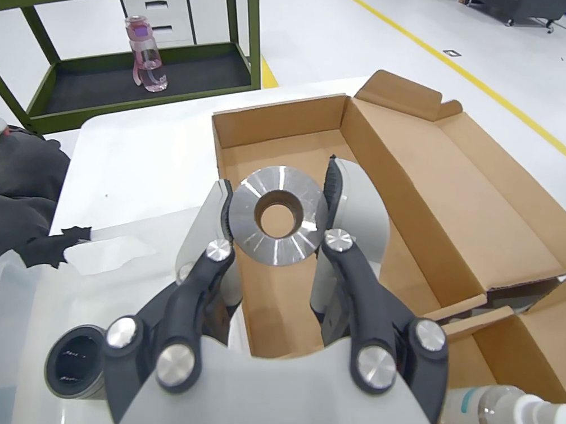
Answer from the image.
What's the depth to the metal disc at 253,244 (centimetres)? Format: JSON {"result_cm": 10.6}
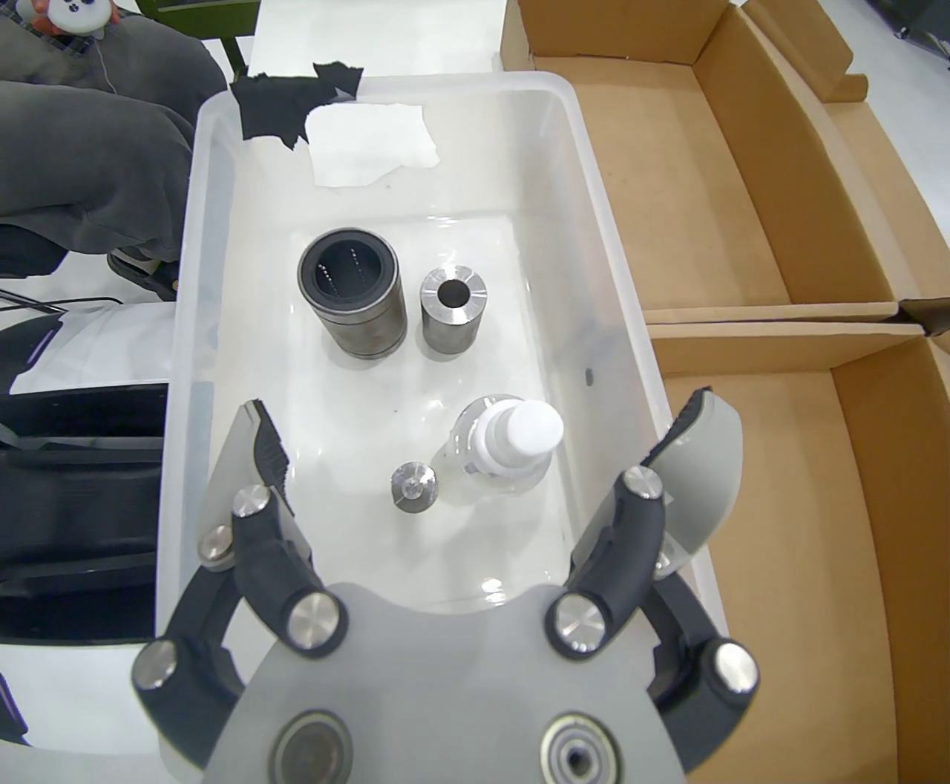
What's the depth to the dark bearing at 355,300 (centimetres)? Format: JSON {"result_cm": 17.8}
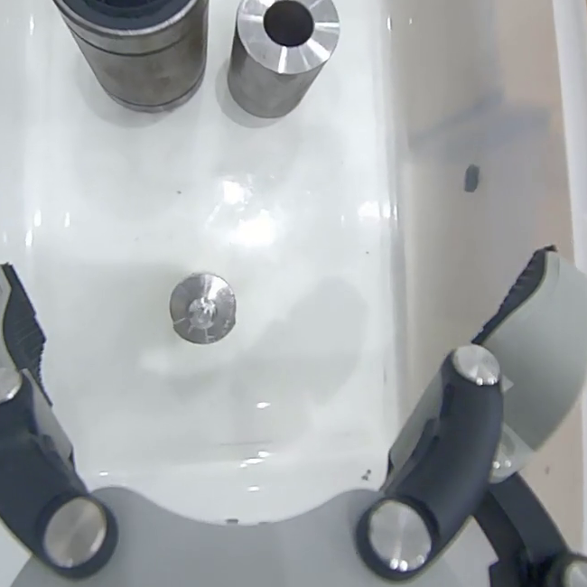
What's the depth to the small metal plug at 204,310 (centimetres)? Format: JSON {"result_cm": 15.0}
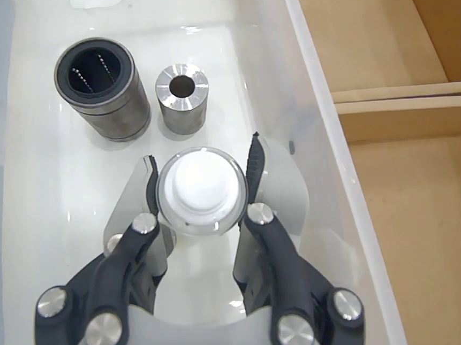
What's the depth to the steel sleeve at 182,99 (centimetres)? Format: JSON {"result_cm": 18.3}
